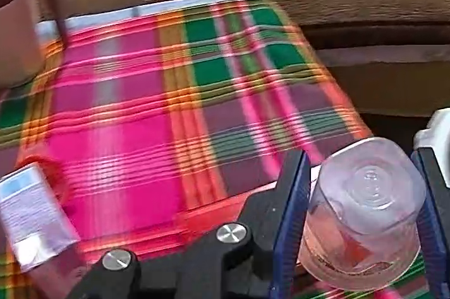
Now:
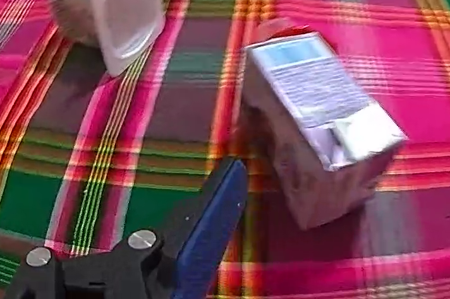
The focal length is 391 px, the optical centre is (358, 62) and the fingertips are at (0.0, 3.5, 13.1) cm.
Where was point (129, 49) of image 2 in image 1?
out of view
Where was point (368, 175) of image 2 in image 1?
[65, 270]
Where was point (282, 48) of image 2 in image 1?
[11, 181]
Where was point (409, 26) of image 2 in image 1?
[152, 114]
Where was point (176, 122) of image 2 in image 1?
out of view
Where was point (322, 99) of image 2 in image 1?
[25, 219]
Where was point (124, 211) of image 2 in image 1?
out of view
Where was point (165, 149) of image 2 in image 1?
out of view
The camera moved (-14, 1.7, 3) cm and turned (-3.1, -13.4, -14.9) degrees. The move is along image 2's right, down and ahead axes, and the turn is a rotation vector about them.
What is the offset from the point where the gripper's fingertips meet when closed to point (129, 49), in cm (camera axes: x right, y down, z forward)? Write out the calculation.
In image 1: out of view, so can't triangulate
Depth ≈ 20.5 cm
Right of the camera ≈ -13.7 cm
Down from the camera ≈ -0.8 cm
From the fingertips = (right, down, depth) − fingertips = (-13.7, -0.8, 20.5) − (0.0, 3.5, 13.1) = (-13.7, -4.3, 7.4) cm
Would the fingertips close on that exact spot? no
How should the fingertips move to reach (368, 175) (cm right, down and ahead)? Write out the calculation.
In image 1: (65, 270)
Lens distortion: too large to triangulate
Depth ≈ 14.8 cm
Right of the camera = (x − centre x) × depth ÷ focal length = (368 − 358) × 14.8 ÷ 391 = 0.4 cm
Down from the camera = (y − centre y) × depth ÷ focal length = (175 − 62) × 14.8 ÷ 391 = 4.3 cm
From the fingertips = (right, down, depth) − fingertips = (0.4, 4.3, 14.8) − (0.0, 3.5, 13.1) = (0.4, 0.8, 1.7) cm
Would the fingertips close on that exact spot? maybe
